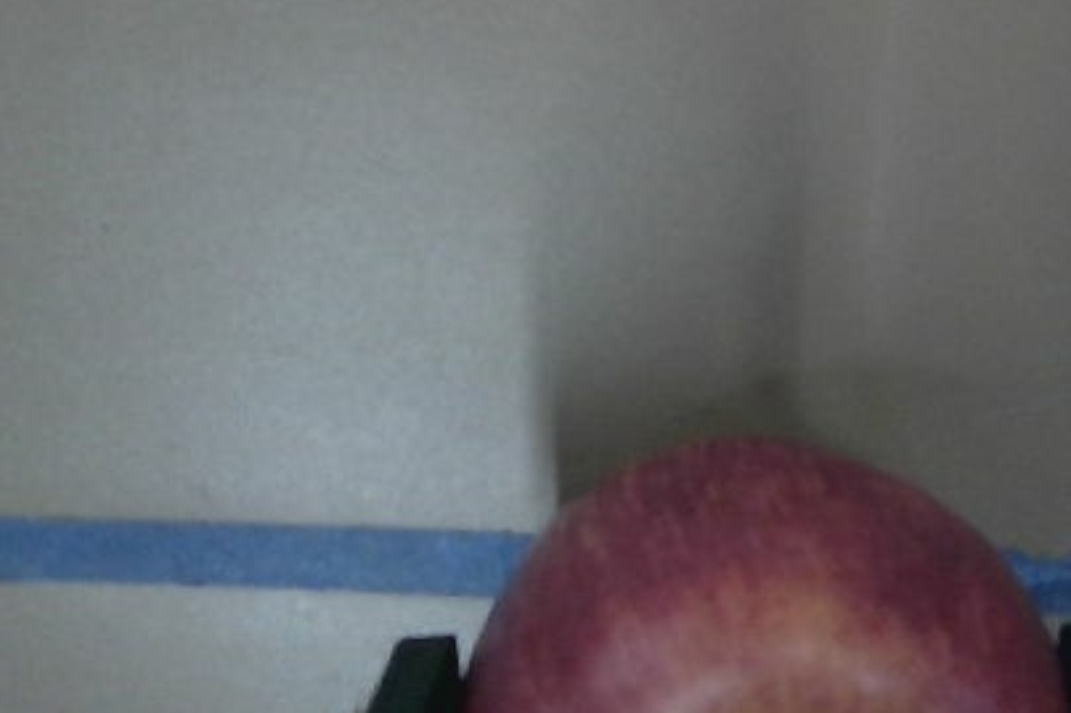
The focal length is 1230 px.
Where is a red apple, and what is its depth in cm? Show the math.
Pixel: (754, 661)
Edge pixels: (473, 656), (1053, 656)
Size in pixels = 1053 − 473 = 580 px
Real size ≈ 6.4 cm
Depth = focal length × real size ÷ size in pixels = 1230 × 6.4 ÷ 580 = 13.6 cm
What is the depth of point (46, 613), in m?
0.183
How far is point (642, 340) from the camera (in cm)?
17.1
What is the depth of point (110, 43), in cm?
17.0
